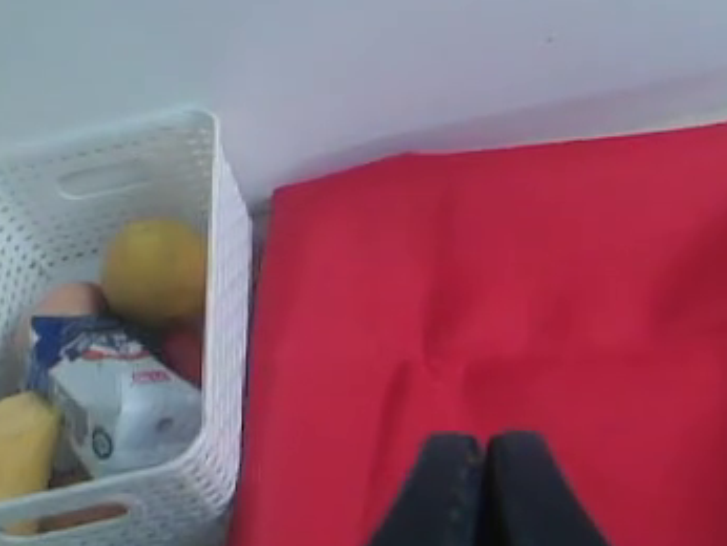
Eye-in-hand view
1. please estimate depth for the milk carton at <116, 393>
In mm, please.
The milk carton at <116, 393> sits about 460 mm away.
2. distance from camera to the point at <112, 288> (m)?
Depth: 0.540 m.
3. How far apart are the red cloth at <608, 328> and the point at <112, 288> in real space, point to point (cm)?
Somewhere around 24.8 cm.
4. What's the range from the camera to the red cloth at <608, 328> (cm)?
49.1 cm from the camera.
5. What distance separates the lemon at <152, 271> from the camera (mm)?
529 mm or so.
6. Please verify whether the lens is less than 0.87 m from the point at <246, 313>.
Yes
